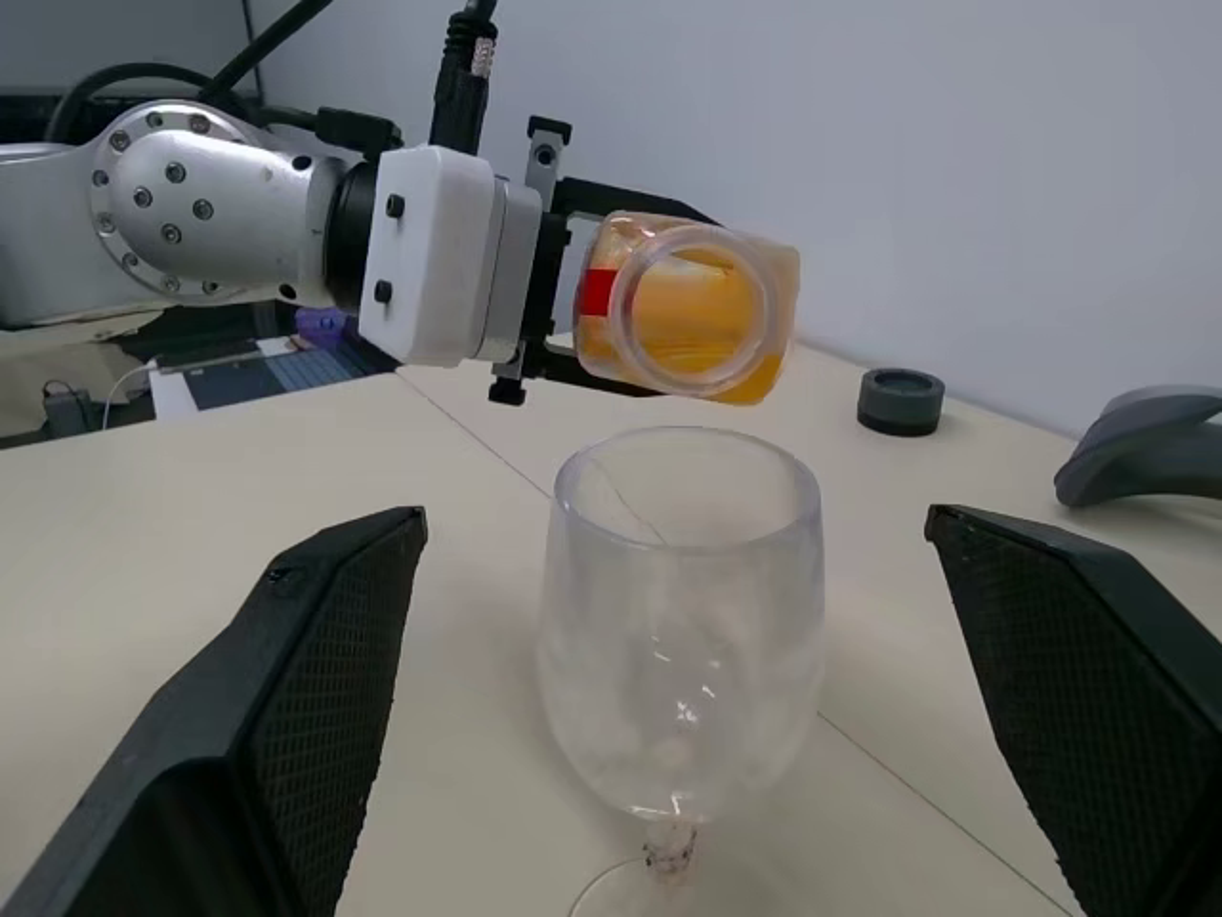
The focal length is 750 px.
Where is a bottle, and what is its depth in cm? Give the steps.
Position in the image: (684, 304)
Edge pixels: (581, 283), (791, 334)
Size in the image = sqrt((791 - 581)^2 + (334 - 283)^2) = 216 px
Physical size: about 5.6 cm
Distance = focal length * physical size / size in the image = 750 * 5.6 / 216 = 19.4 cm
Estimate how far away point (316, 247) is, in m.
0.23
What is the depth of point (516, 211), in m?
0.20
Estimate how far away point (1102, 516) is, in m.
0.50
